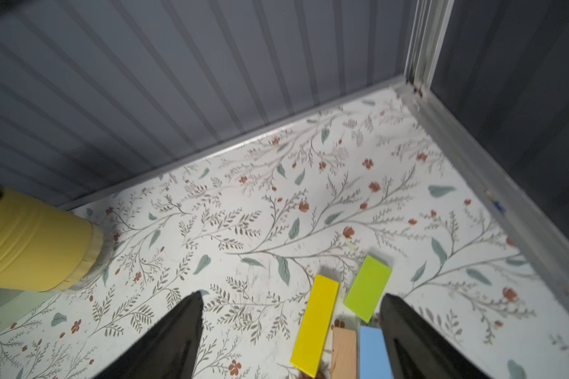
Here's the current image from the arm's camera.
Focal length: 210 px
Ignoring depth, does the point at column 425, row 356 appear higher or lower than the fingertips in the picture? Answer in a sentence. The point at column 425, row 356 is lower in the picture.
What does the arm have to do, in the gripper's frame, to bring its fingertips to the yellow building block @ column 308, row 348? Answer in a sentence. That's 1.4 centimeters right, 15.8 centimeters down and 6.8 centimeters forward.
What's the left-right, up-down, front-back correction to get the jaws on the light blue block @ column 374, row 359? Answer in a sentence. 7.6 centimeters right, 14.5 centimeters down and 5.2 centimeters forward to get there.
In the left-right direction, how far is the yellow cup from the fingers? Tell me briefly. From here, 34.2 centimeters left.
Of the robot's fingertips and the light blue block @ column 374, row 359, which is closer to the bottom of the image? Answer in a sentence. The light blue block @ column 374, row 359 is closer to the bottom edge than the robot's fingertips.
